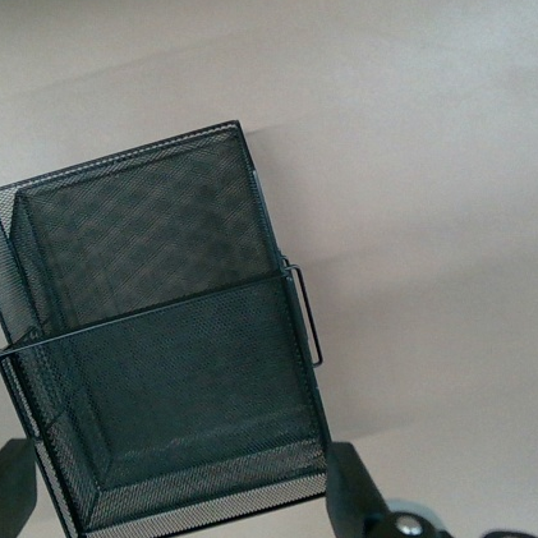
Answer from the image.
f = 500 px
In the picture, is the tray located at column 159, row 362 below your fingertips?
no

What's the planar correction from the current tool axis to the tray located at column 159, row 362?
2.0 inches left, 3.2 inches down

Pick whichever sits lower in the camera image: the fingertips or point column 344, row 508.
point column 344, row 508

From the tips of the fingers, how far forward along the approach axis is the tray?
14.8 inches

